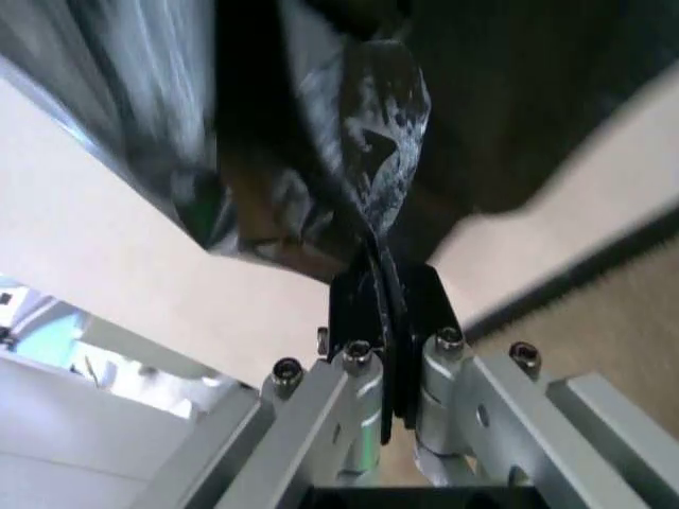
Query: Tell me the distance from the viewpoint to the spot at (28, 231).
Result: roughly 41.0 cm
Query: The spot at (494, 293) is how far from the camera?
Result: roughly 50.4 cm
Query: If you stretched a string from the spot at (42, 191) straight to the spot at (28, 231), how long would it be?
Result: roughly 6.9 cm
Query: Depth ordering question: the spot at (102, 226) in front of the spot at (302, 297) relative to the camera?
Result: yes
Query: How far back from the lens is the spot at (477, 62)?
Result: roughly 23.0 cm
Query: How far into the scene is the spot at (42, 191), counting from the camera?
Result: roughly 37.4 cm
